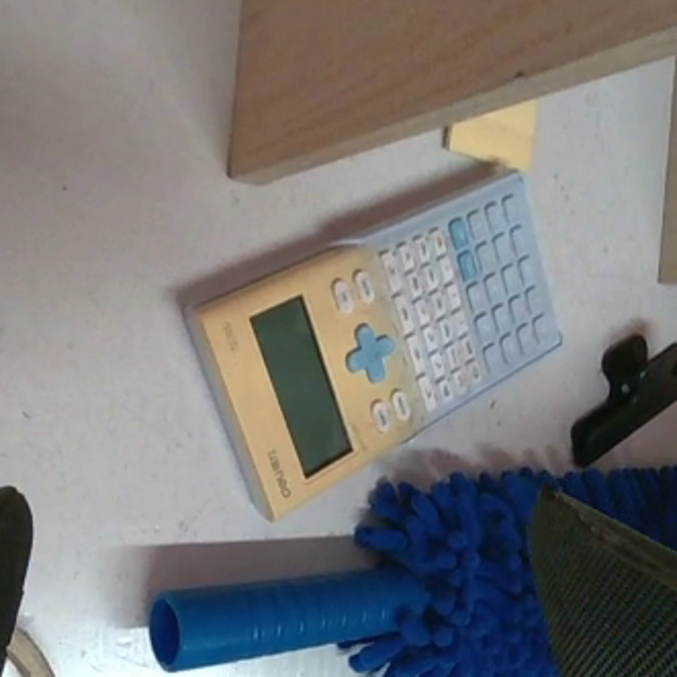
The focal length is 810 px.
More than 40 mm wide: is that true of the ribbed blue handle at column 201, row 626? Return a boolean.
false
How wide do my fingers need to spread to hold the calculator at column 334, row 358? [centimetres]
7.6
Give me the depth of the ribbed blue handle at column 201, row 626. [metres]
0.244
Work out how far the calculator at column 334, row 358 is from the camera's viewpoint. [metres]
0.283
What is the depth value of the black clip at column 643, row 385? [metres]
0.381
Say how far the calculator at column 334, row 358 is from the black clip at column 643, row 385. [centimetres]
18.2
